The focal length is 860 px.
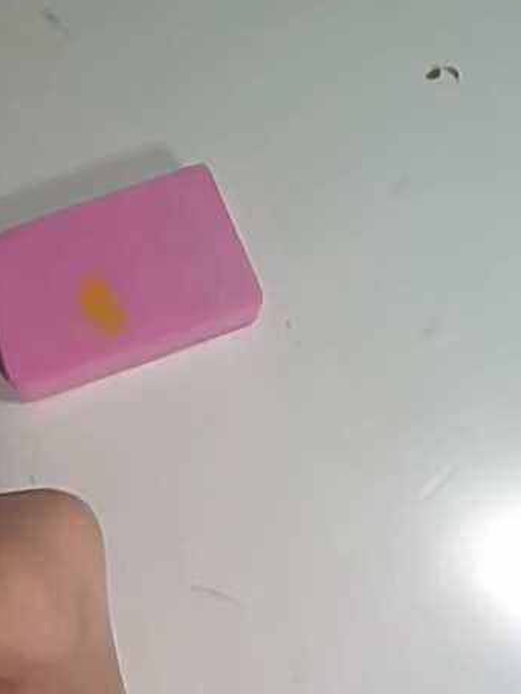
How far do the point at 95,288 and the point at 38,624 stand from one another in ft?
0.36

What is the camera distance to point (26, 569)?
12.7cm

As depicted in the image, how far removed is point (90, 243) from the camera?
0.735 feet

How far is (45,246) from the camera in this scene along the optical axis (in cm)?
22.4

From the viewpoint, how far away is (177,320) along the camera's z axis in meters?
0.22

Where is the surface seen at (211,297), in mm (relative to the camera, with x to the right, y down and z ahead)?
(-13, -13, 221)

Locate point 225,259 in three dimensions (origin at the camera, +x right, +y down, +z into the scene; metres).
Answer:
(-0.010, -0.023, 0.224)

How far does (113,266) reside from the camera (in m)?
0.22

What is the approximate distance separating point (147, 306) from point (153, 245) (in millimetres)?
17

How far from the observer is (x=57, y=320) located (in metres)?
0.22

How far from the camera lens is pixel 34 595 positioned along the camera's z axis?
12.7cm

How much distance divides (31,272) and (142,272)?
2.9cm

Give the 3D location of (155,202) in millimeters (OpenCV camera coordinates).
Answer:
(-29, -39, 227)

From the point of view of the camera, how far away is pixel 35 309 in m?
0.22

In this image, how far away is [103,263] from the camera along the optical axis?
22.3cm
